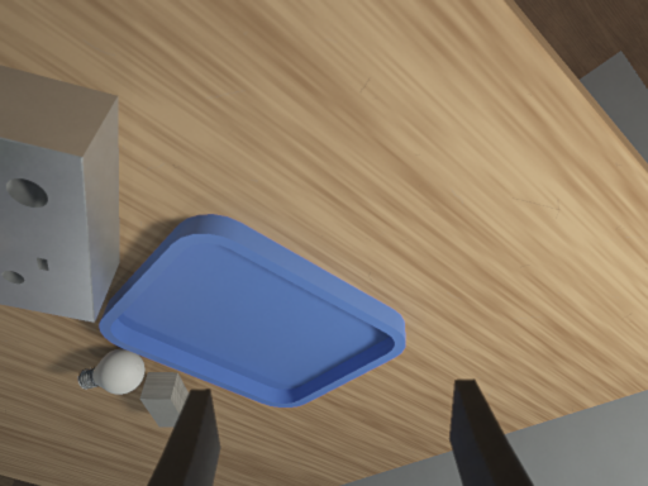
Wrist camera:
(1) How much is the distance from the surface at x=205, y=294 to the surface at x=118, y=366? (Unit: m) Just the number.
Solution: 0.11
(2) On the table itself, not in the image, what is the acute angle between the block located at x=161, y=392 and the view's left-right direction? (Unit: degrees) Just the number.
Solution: 87
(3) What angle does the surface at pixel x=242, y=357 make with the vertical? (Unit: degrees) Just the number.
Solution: 90
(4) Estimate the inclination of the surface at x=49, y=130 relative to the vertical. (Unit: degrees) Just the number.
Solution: 0
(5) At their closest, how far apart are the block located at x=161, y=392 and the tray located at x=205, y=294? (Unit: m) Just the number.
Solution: 0.03
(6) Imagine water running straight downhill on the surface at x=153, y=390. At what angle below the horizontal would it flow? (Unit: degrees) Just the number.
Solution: 90
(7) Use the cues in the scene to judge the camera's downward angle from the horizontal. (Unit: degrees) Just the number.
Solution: 43
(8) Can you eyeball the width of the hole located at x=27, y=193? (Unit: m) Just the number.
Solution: 0.02
